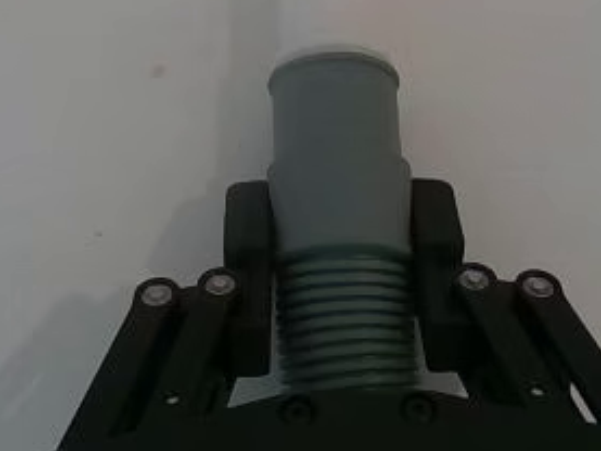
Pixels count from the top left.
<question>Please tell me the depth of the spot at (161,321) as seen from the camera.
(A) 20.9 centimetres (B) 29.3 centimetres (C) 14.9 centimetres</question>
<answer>C</answer>
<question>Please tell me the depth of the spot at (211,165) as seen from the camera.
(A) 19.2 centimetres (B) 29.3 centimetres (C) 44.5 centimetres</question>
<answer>A</answer>
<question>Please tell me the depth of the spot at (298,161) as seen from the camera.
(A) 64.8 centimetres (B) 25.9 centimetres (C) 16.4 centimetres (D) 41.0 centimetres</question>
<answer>C</answer>
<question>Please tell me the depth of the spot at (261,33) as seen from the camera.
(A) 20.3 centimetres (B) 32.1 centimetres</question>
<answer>A</answer>
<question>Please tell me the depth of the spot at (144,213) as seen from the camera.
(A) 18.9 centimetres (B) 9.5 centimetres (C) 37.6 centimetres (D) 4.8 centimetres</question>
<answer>A</answer>
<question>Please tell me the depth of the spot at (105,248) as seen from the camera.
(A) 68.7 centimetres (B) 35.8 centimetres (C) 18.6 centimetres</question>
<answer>C</answer>
